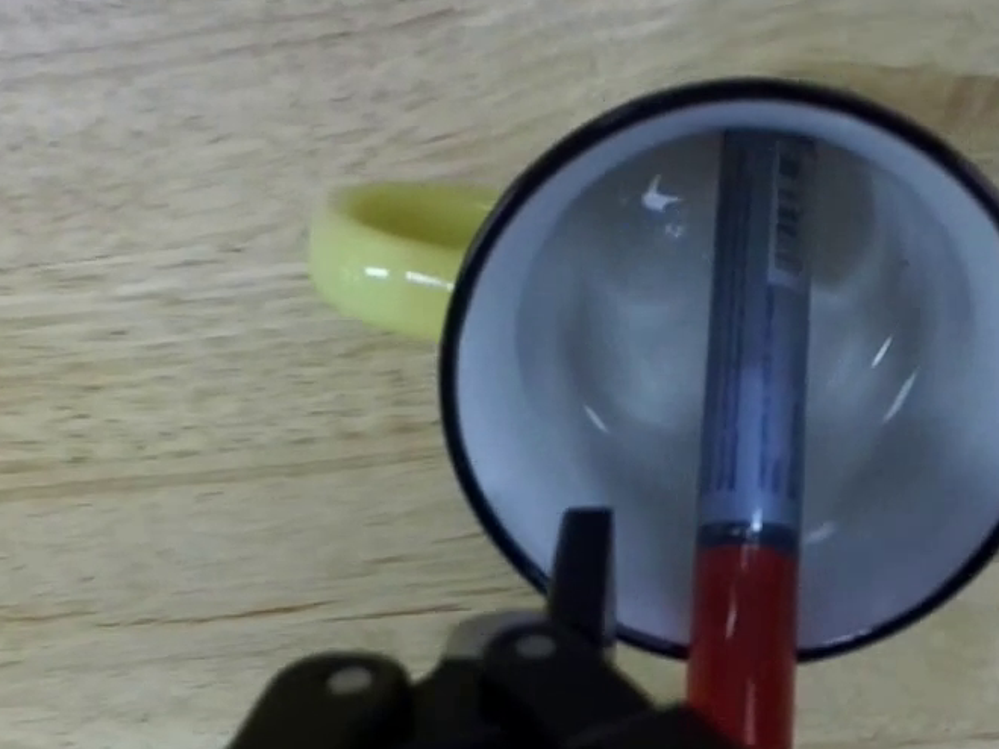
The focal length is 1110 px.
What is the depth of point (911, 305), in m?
0.224
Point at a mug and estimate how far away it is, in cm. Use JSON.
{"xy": [913, 408], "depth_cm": 20.3}
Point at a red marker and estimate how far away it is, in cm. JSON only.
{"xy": [745, 537], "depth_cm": 18.2}
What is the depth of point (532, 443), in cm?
19.5
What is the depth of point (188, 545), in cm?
28.8
